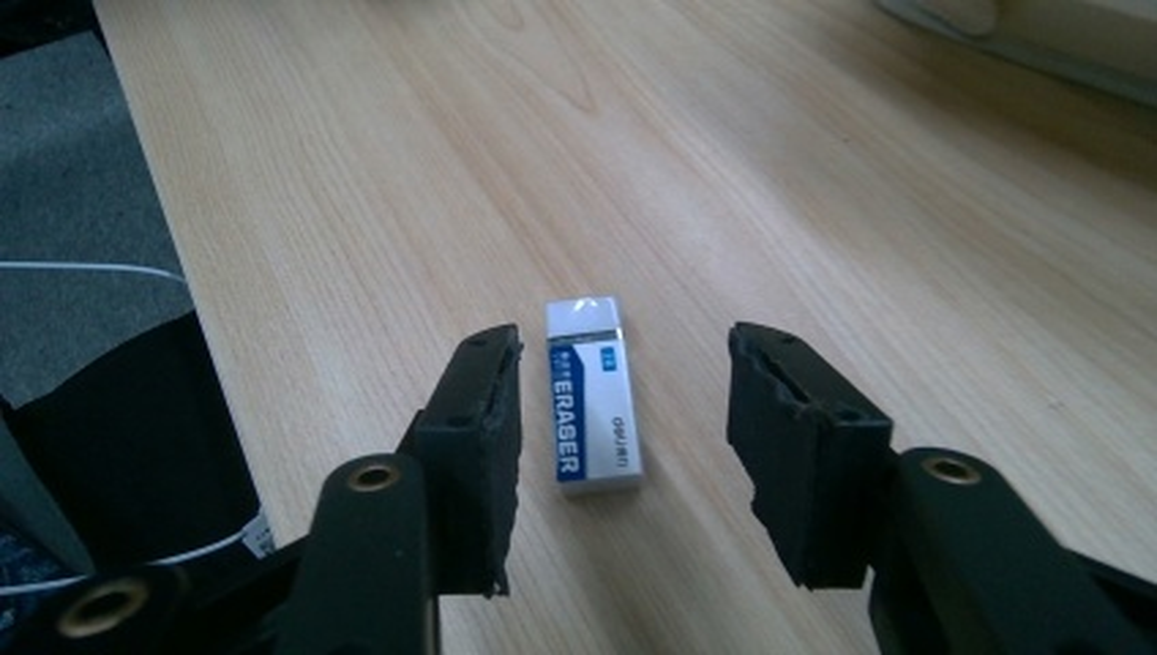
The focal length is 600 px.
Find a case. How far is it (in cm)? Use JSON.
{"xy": [1049, 34], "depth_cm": 15.9}
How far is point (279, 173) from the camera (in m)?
0.18
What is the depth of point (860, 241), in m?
0.15
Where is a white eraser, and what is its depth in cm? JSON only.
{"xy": [590, 394], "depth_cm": 12.4}
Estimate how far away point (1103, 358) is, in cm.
13.3
